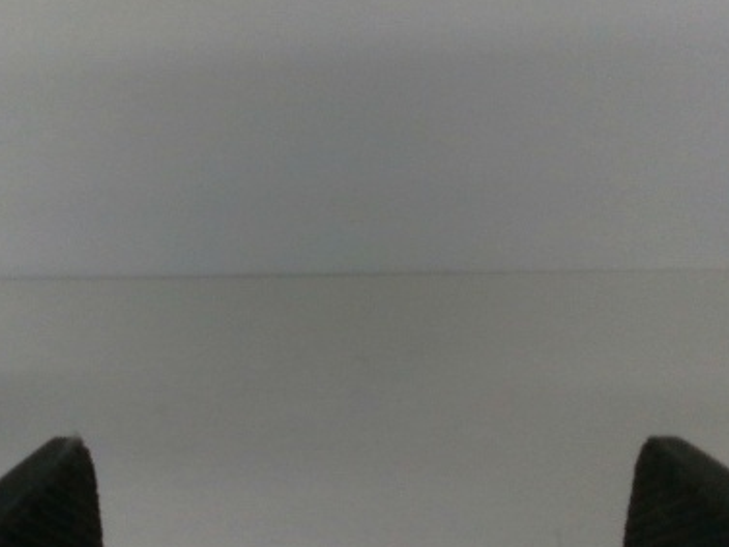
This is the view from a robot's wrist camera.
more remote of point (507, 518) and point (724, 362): point (724, 362)
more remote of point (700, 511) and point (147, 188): point (147, 188)
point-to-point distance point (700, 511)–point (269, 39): 48.6 cm
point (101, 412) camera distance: 53.9 cm
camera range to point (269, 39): 54.5 cm
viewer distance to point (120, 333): 60.4 cm
